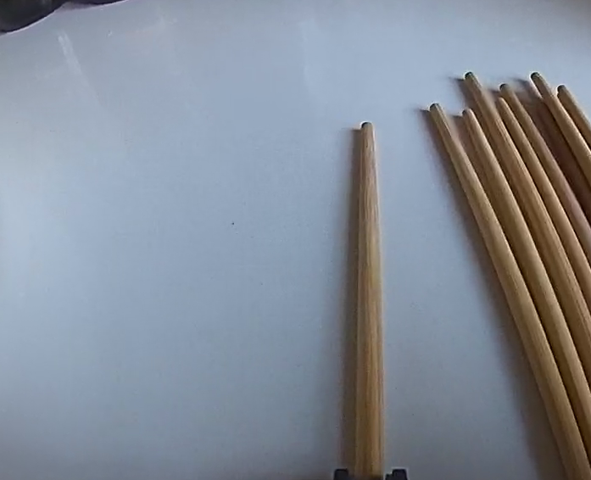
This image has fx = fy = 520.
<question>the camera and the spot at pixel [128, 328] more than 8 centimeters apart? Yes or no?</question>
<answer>Yes</answer>
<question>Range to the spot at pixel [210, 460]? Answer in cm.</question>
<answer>12.8</answer>
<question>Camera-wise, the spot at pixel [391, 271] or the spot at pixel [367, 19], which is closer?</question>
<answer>spot at pixel [391, 271]</answer>
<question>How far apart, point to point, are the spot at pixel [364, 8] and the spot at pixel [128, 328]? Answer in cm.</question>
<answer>19.4</answer>
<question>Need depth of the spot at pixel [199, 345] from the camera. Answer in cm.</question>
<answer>14.8</answer>
